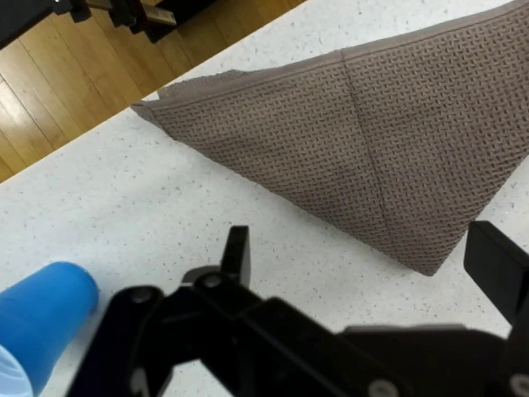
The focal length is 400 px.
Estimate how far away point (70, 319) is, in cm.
33.0
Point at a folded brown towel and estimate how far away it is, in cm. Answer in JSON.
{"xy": [367, 133], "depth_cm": 28.6}
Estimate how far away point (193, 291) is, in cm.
11.3
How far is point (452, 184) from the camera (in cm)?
27.6
